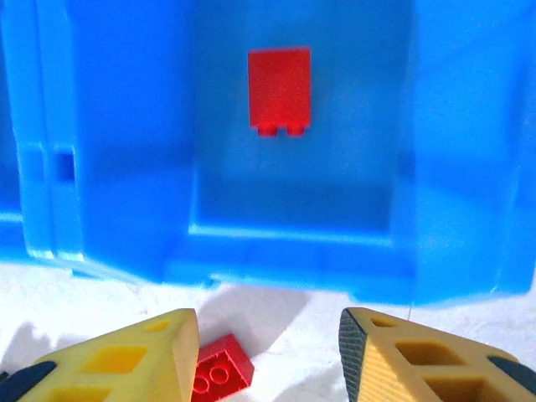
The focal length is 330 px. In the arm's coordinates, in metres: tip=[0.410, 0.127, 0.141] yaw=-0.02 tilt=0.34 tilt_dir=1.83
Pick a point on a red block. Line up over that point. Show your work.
Red block: pixel (280, 71)
Where the gripper would land: (286, 233)
Error right in the picture: about -0.002 m
Error up in the picture: about 0.092 m
Picture right, in the arm's axes = (cos(yaw), sin(yaw)) = (cos(-0.02), sin(-0.02)) = (1.000, -0.020)
Picture up, in the arm's axes = (-sin(yaw), cos(yaw)) = (0.020, 1.000)
Move = error right * picture right + error up * picture up = -0.002 * (1.000, -0.020) + 0.092 * (0.020, 1.000) = (0.000, 0.092) m
Target = tip + move = (0.410, 0.127) + (0.000, 0.092) = (0.410, 0.219) m
Distance to move = sqrt(0.000^2 + 0.092^2) = 0.092 m
Lined up already (within 0.02 m)? 0.092 >= 0.02, so no
